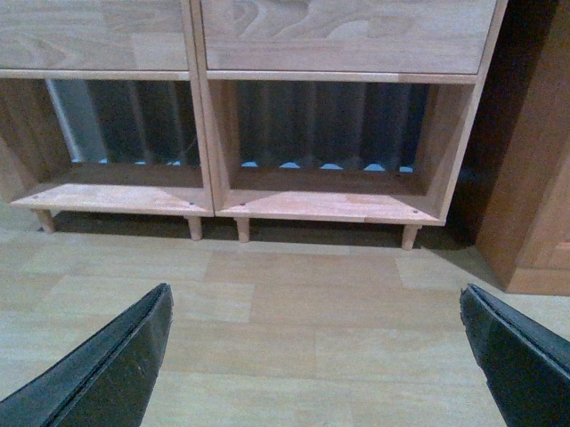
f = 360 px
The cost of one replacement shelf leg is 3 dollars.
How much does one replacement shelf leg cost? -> 3 dollars
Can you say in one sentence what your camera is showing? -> I see light wooden shelving units on short legs against a dark curtain, standing on a pale wood floor, with a browner wooden piece at the right and my gripper's dark fingers in the lower corners.
Depth reading at the darker wooden cabinet @ column 534, row 134? No need to be exact. -> approx. 74 cm
Please identify which of the spot at pixel column 46, row 326 and the spot at pixel column 85, row 397 is nearest the camera. -> the spot at pixel column 85, row 397
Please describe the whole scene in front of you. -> Two pale wooden shelving units stand side by side on short legs, with closed fronts above and empty open compartments below. Dark pleated fabric shows behind them, and a browner wooden piece of furniture stands at the right. The light wood floor in front is clear, and two dark gripper fingers reach in from the lower corners.
Tell me how far into the scene the spot at pixel column 454, row 41 sits, measured from the camera. No need to be exact. -> approx. 68 cm
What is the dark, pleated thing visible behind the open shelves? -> It looks like a curtain.
